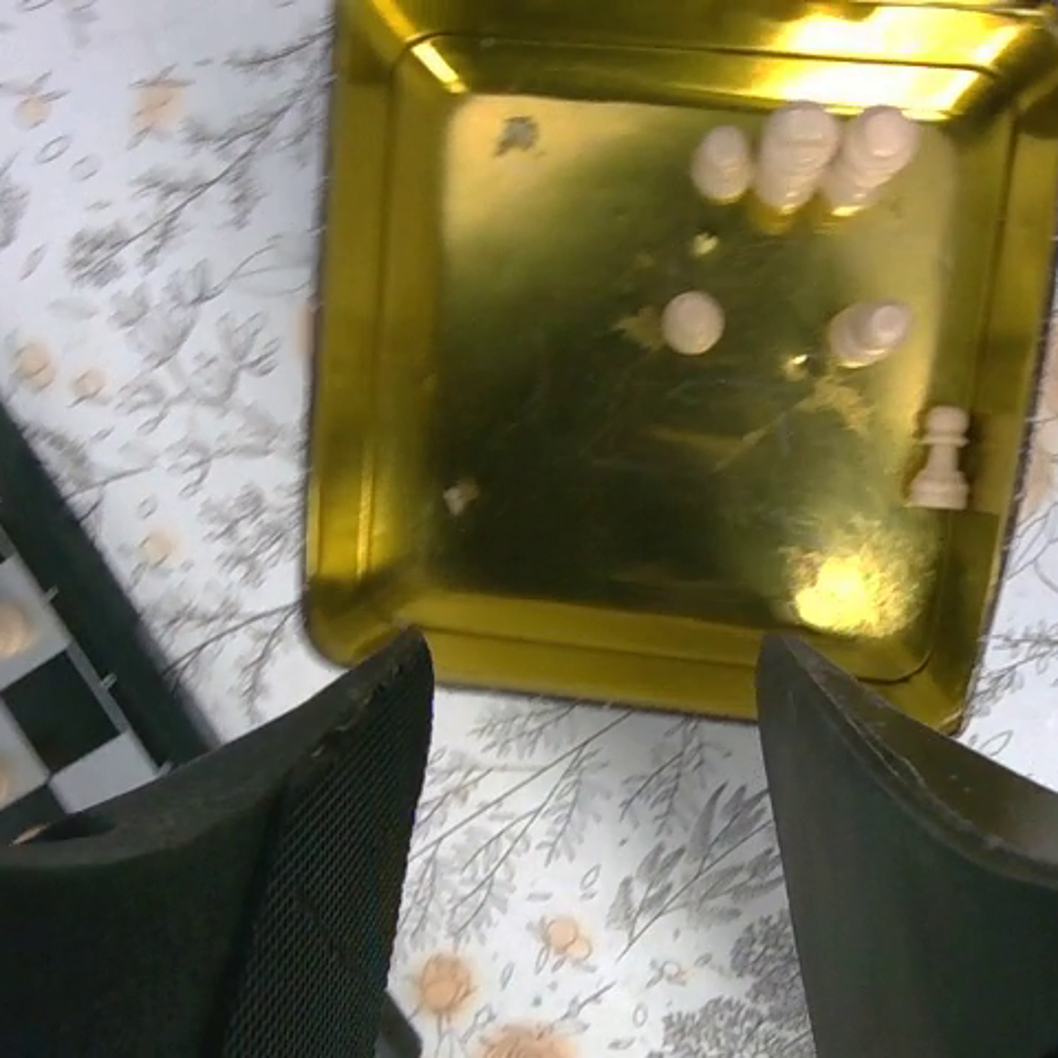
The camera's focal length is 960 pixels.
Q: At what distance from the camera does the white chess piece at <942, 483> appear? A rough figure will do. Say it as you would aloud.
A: Twenty-five centimetres
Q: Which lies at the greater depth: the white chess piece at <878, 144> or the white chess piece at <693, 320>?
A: The white chess piece at <693, 320>
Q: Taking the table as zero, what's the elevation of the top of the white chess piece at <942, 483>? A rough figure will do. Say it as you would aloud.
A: Two centimetres
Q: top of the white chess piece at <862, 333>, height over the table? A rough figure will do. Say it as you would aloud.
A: Four centimetres
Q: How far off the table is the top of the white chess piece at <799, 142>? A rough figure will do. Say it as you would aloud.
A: Six centimetres
